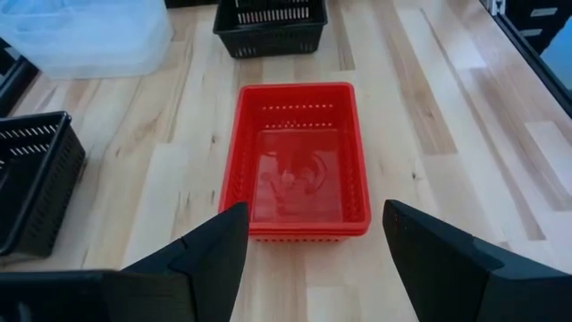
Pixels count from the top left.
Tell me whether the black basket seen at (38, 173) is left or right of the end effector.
It's left for the black basket seen at (38, 173).
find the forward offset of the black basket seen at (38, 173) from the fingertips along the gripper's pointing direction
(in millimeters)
Something like 151 millimeters.
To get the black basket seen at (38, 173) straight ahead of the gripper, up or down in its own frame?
It's down in the gripper's frame.
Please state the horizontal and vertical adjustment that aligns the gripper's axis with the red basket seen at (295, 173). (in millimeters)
You'd move 4 millimeters left and 63 millimeters down.
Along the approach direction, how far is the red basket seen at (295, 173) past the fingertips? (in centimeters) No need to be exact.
Around 20 centimeters to go.
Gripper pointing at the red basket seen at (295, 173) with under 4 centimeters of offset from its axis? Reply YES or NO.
NO.
